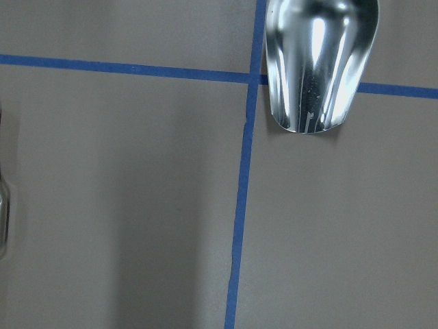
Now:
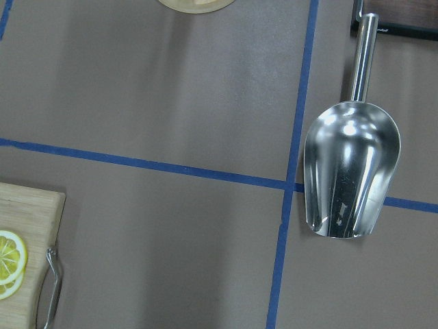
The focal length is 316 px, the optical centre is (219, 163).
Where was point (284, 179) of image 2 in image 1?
[247, 71]
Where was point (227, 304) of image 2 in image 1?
[191, 213]
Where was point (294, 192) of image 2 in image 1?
[259, 86]
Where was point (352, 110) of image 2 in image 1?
out of view
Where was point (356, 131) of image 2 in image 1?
[326, 0]
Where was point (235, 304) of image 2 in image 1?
[199, 212]
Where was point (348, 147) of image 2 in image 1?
[317, 20]
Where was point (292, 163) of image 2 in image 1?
[256, 52]
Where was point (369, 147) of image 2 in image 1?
[343, 21]
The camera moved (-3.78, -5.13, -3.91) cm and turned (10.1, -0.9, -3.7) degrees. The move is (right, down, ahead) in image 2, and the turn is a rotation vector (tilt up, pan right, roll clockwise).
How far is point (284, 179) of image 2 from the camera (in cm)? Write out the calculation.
Same point in image 1: (247, 71)
Lens distortion: small
With the camera's turn undone = (247, 71) rotated by (-10.1, 0.9, 3.7) degrees = (255, 131)
Shift in y = 131 − 179 = -48 px
Pixels from centre = 131 − 163 = -32 px
Depth = (focal length × move down − pixels from centre × move ahead) ÷ shift = (316 × (-5.13) − (-32) × (-3.91)) ÷ (-48) = (-1621.08 − 125.12) ÷ (-48) = -1746.2 ÷ (-48) = 36.4 cm
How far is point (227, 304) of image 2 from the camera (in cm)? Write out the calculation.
Same point in image 1: (191, 213)
Lens distortion: small
With the camera's turn undone = (191, 213) rotated by (-10.1, 0.9, 3.7) degrees = (190, 270)
Shift in x = 190 − 227 = -37 px
Pixels from centre = 190 − 219 = -29 px
Depth = (focal length × move right − pixels from centre × move ahead) ÷ shift = (316 × (-3.78) − (-29) × (-3.91)) ÷ (-37) = (-1194.48 − 113.39) ÷ (-37) = -1307.87 ÷ (-37) = 35.3 cm
